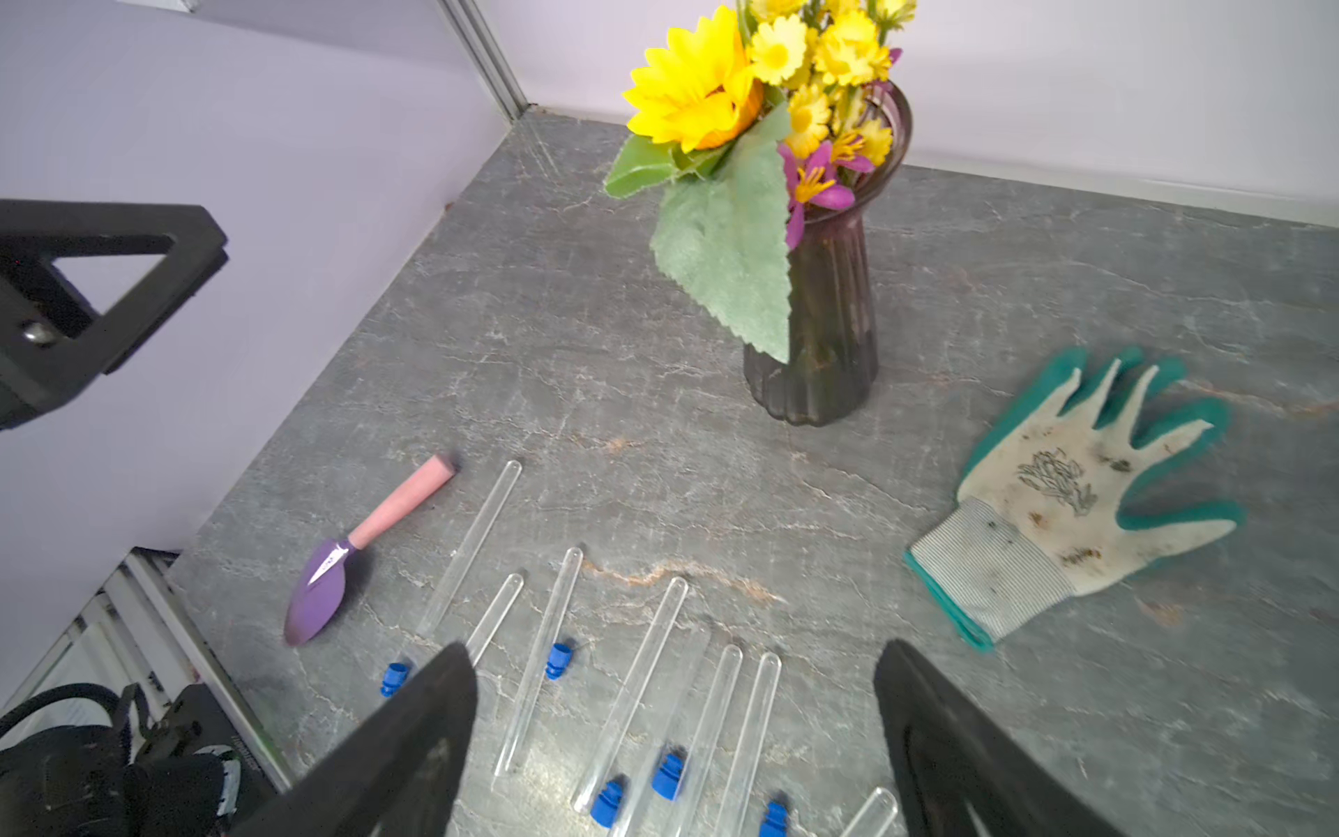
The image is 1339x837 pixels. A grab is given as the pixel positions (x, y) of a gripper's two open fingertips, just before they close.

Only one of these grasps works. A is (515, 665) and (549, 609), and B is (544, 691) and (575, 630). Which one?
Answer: B

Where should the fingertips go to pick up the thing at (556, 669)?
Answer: [[555, 697], [562, 626]]

